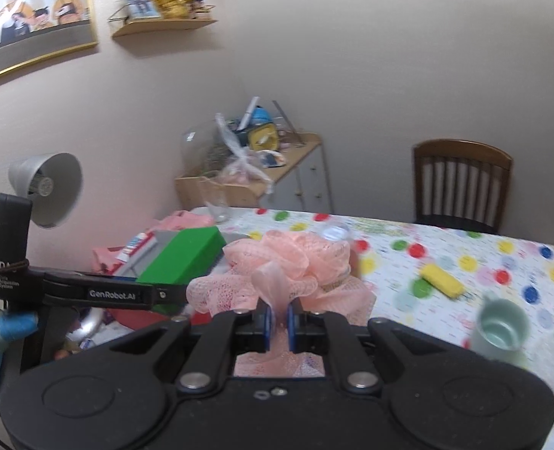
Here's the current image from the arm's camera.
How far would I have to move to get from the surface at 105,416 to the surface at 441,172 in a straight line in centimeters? Around 133.6 cm
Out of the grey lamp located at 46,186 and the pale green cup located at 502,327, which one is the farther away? The grey lamp
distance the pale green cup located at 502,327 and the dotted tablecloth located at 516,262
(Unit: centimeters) Around 21.4 cm
